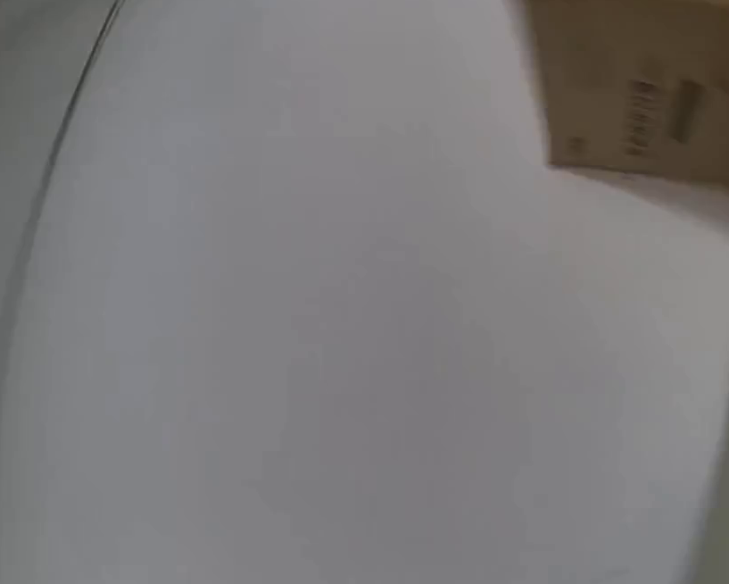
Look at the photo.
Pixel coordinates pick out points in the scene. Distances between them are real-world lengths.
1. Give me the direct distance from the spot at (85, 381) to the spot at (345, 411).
Roughly 1072mm in a straight line.
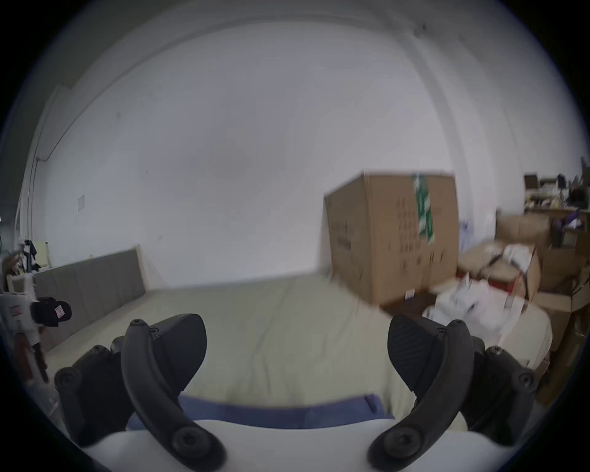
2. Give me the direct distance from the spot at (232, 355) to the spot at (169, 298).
Roughly 756mm in a straight line.
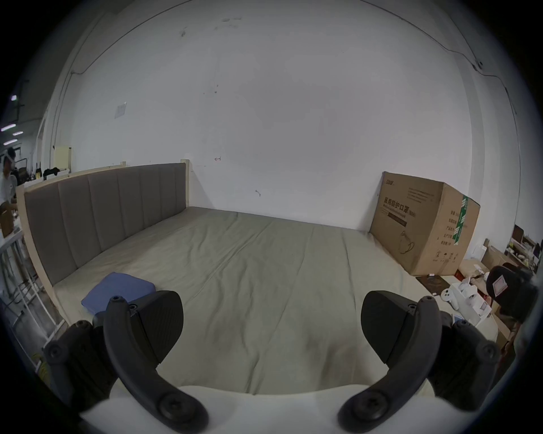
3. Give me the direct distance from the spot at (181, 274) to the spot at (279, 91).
Roughly 1229mm in a straight line.
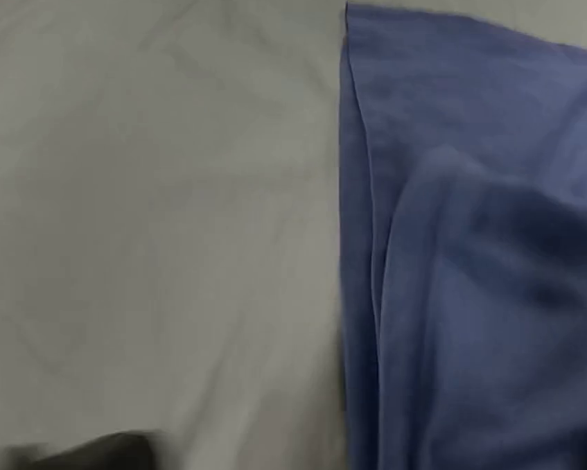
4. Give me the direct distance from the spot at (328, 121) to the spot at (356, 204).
Roughly 55mm in a straight line.
